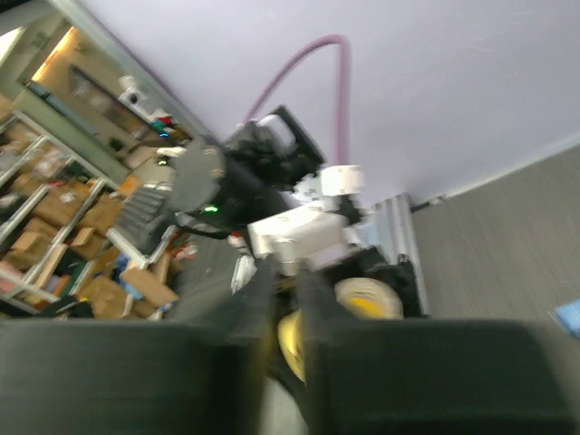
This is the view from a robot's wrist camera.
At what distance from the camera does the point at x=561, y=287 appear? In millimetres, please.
Somewhere near 546 millimetres.
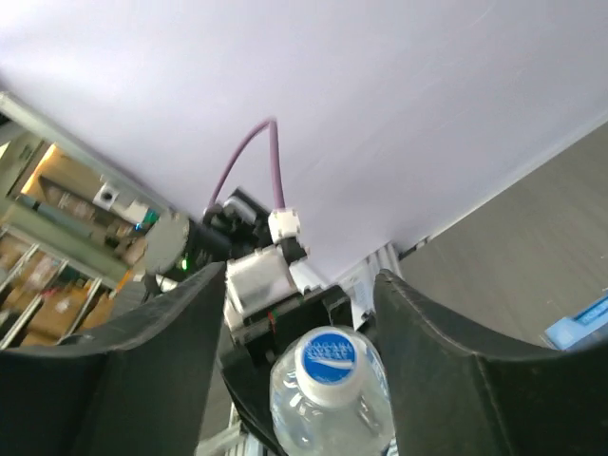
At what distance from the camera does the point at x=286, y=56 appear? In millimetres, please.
Somewhere near 679 millimetres.
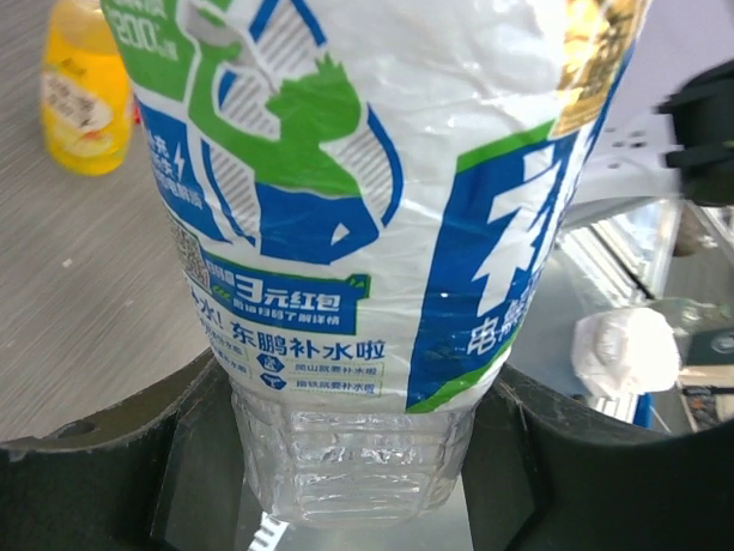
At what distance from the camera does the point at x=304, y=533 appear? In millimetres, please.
Somewhere near 469 millimetres.
